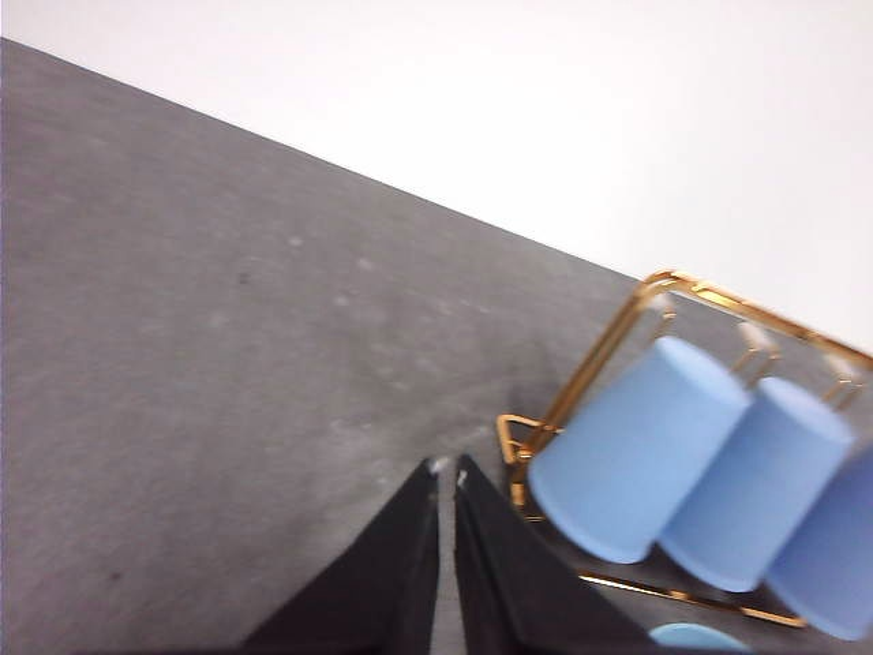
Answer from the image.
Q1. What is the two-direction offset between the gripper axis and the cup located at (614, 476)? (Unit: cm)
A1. Right: 9.0 cm; down: 12.3 cm

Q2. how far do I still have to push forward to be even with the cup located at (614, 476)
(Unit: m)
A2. 0.183 m

